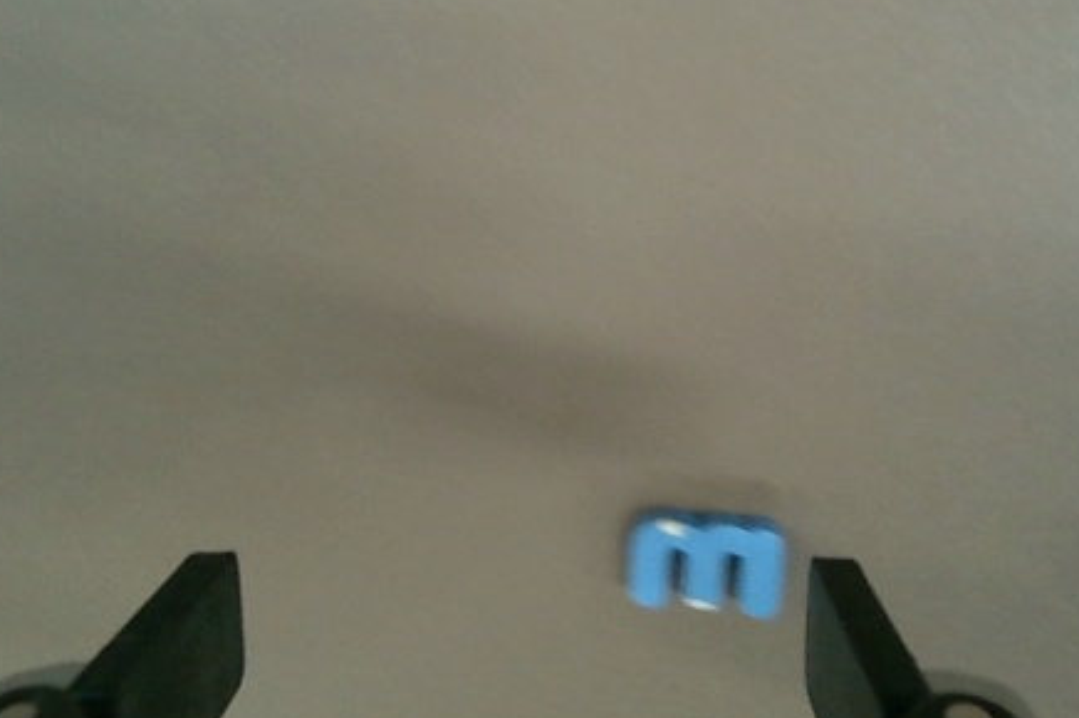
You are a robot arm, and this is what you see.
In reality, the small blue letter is 1.0 inches wide.
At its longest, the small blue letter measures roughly 1.5 inches.
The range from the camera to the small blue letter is 9.4 inches.
